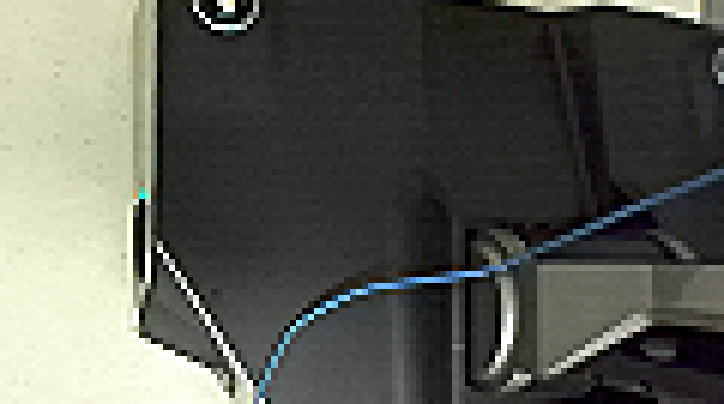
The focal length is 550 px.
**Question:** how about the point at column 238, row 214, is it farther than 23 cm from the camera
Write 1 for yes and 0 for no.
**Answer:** 1

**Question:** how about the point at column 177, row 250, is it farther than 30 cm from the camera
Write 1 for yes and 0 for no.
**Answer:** 1

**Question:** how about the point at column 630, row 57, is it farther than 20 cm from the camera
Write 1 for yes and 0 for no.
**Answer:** 1

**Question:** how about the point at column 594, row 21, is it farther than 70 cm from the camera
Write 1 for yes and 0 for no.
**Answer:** 0

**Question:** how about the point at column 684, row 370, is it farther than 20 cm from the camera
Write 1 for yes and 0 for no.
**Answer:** 1

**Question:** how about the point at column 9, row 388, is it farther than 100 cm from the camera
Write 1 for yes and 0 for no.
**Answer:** 0

